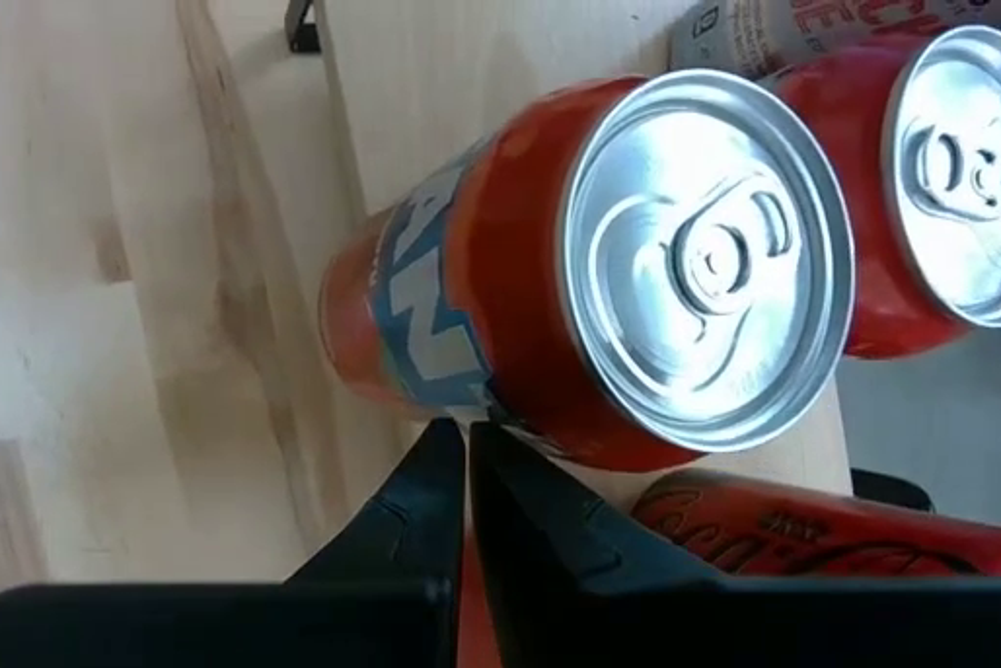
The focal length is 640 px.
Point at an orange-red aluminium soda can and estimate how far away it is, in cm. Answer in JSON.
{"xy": [589, 295], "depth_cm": 8.6}
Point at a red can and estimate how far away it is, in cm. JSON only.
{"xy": [918, 108], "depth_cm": 11.0}
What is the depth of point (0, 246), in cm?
20.0
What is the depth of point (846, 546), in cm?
15.8
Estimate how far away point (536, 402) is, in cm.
9.4
